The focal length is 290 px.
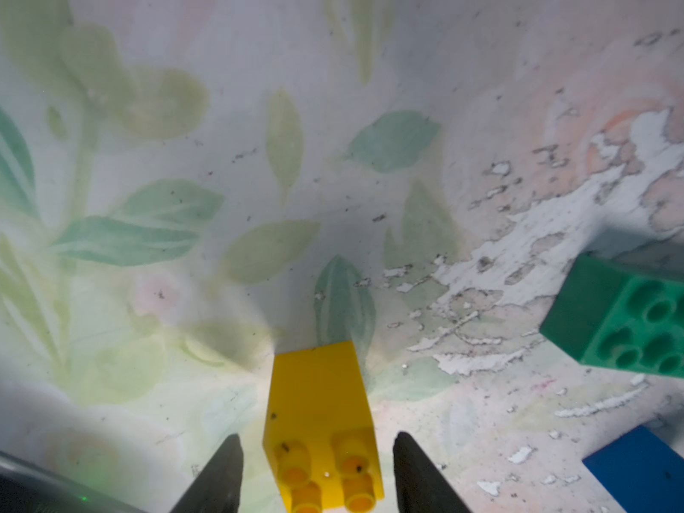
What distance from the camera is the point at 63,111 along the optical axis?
0.248 feet

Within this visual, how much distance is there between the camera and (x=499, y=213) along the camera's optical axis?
10.1 cm

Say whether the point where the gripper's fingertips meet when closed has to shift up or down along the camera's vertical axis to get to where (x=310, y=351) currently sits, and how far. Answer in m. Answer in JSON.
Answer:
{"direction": "up", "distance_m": 0.022}

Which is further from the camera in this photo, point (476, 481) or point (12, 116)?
point (476, 481)

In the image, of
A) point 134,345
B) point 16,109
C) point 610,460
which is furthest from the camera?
point 610,460

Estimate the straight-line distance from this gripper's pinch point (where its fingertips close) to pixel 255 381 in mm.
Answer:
35

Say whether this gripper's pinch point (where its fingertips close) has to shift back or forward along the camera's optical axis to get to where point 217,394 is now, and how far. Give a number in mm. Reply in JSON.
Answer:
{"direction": "forward", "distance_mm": 20}

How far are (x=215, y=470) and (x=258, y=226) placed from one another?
0.215 ft

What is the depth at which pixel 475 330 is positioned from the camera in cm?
11.6

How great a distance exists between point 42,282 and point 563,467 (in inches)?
9.48

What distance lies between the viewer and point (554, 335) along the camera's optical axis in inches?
4.43

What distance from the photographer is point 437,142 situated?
0.301ft

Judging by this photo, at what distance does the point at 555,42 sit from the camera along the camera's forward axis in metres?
0.088

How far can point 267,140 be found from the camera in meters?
0.085

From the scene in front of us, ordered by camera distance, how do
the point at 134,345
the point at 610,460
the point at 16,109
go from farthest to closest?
the point at 610,460 → the point at 134,345 → the point at 16,109

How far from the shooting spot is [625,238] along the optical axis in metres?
0.111

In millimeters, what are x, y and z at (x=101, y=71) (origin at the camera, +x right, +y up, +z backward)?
(-64, 46, -74)

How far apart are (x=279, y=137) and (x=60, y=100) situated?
0.059 m

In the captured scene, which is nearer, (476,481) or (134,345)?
(134,345)

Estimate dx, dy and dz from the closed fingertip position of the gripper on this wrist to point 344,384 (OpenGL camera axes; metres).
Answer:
(0.008, 0.017, 0.000)

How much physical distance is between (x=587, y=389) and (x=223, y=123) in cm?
17.6

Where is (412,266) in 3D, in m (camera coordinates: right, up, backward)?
(0.024, -0.004, -0.104)

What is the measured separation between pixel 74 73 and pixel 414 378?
5.71 inches

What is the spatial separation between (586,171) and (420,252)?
0.056 metres

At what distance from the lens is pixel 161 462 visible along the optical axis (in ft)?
0.393

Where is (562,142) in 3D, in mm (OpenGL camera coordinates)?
(67, 32, -97)

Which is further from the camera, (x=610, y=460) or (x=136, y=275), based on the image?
(x=610, y=460)
